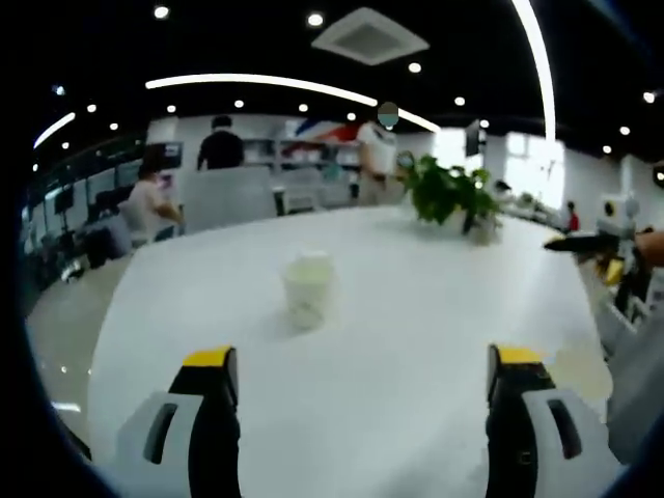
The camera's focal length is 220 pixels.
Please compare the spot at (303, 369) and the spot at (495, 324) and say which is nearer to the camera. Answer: the spot at (303, 369)
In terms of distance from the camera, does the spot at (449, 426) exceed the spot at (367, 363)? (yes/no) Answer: no
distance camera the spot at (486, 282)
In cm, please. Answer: 44.3 centimeters
